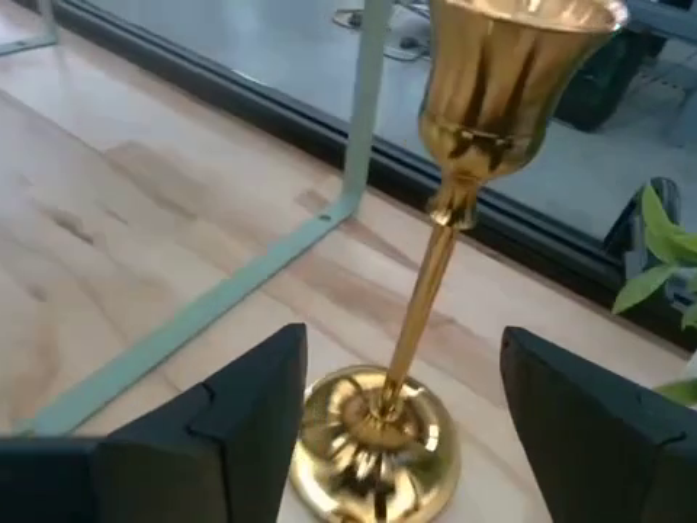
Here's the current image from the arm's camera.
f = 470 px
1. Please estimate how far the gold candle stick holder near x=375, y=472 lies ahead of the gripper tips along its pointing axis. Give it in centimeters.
around 3.4 cm
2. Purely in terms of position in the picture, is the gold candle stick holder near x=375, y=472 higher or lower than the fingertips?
lower
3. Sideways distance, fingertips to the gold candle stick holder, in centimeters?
0.6 cm to the left
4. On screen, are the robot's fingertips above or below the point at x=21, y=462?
above
